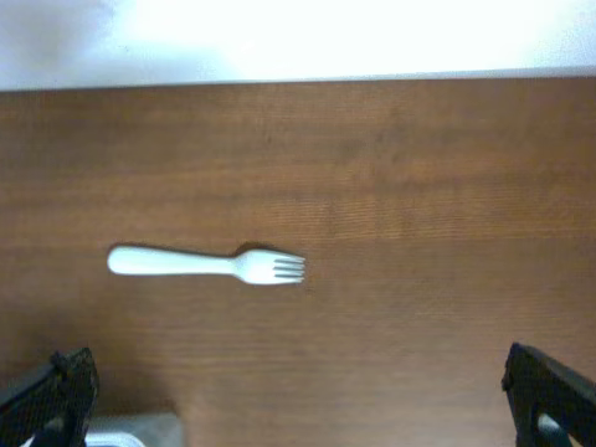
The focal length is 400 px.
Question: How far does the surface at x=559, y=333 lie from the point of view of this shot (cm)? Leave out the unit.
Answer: 31.5

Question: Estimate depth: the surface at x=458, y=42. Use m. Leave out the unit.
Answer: 0.322

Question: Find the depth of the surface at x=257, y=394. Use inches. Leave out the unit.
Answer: 12.2

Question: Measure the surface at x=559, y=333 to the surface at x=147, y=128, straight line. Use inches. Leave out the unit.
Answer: 15.1

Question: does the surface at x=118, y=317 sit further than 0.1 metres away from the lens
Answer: Yep.

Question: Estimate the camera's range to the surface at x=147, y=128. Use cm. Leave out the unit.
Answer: 36.0

